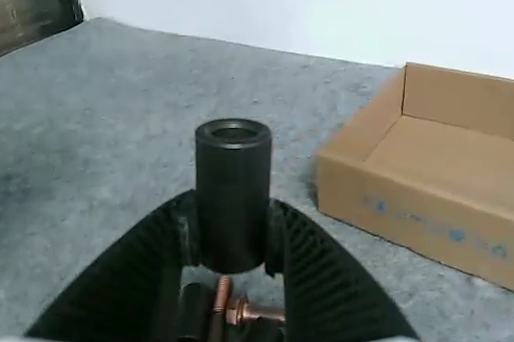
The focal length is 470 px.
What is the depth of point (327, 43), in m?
0.53
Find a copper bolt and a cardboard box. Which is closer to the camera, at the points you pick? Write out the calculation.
Copper bolt: at (240, 311), depth ~ 25.3 cm
Cardboard box: at (456, 164), depth ~ 35.1 cm
Depths: 25.3 < 35.1
Closer to the camera: copper bolt
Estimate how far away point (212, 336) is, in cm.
24.9
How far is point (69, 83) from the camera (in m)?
0.56
